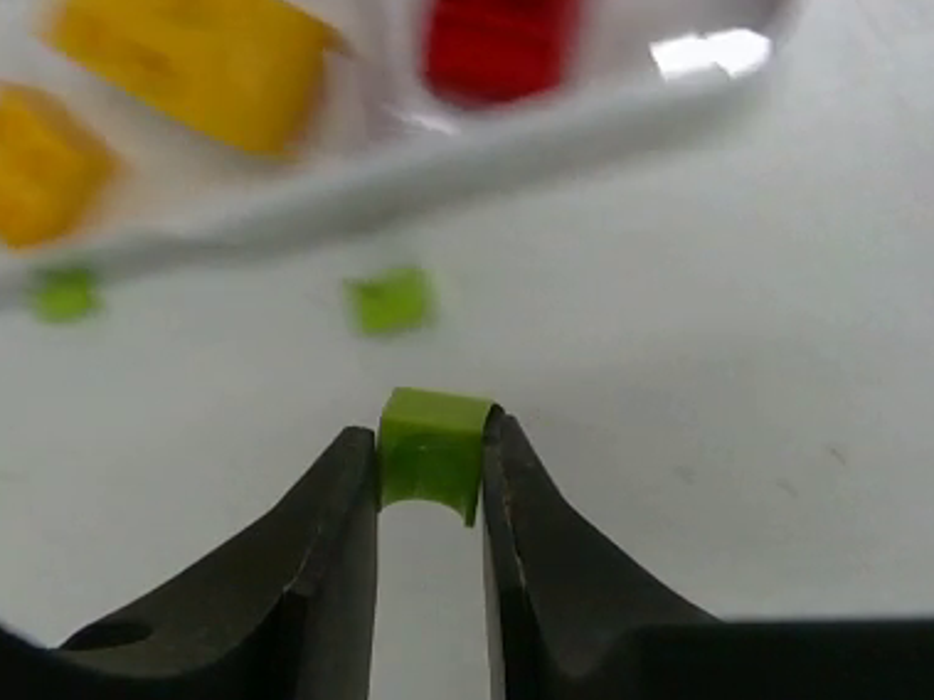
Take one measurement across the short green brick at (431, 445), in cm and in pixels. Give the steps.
Physical size ~ 1.6 cm
Edge pixels: (423, 499), (439, 392)
Size in pixels = sqrt((439 - 423)**2 + (499 - 392)**2) = 108 px
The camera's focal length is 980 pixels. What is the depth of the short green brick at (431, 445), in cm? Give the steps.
Distance from the camera = focal length * physical size / size in pixels = 980 * 1.6 / 108 = 14.5 cm
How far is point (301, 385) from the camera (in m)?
0.255
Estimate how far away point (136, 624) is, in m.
0.076
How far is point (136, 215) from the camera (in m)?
0.260
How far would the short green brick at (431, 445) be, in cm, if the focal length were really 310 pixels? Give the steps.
Distance from the camera = focal length * physical size / size in pixels = 310 * 1.6 / 108 = 4.6 cm
